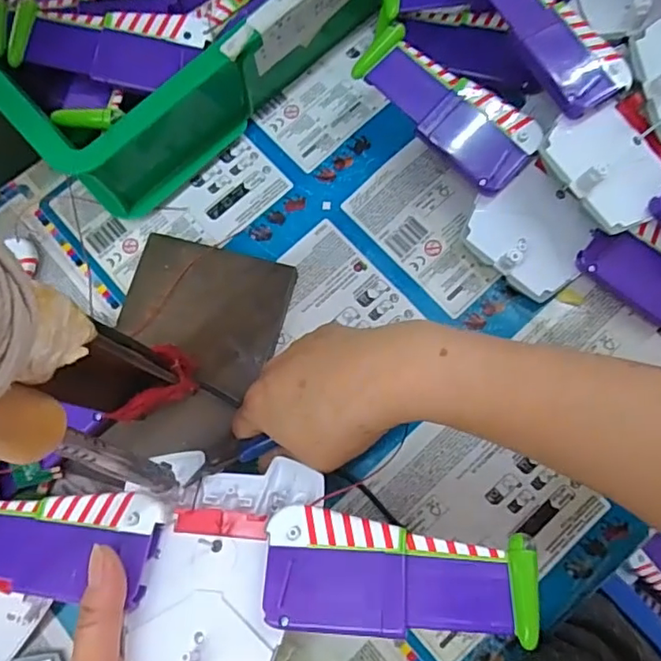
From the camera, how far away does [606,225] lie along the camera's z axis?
1.038 feet

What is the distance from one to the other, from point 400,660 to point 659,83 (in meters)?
0.361

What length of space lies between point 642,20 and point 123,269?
35.6cm

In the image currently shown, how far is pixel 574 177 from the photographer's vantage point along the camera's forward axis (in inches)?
12.39

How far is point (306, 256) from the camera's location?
37.9cm

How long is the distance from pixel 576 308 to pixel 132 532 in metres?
0.285

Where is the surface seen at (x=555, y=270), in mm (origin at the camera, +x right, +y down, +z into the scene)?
(138, -36, 346)

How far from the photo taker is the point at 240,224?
386 mm

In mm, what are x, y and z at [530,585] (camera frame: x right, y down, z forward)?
(86, 110, 243)

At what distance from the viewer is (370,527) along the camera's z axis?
10.37 inches

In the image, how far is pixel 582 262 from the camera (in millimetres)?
341

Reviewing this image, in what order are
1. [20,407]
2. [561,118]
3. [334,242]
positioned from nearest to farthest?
[20,407] < [561,118] < [334,242]

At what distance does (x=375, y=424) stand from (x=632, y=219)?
19.3cm

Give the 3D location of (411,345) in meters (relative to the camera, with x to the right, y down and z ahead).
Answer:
(0.036, 0.007, 0.255)

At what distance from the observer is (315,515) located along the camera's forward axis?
271 millimetres

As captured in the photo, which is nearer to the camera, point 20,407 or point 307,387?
point 20,407

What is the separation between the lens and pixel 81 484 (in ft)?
1.153

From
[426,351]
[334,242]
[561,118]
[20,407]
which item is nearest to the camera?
[20,407]

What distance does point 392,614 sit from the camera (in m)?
0.248

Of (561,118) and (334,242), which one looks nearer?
(561,118)

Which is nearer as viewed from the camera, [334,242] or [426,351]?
[426,351]

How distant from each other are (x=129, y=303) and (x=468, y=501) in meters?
0.243

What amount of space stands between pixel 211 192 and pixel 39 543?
0.782 ft
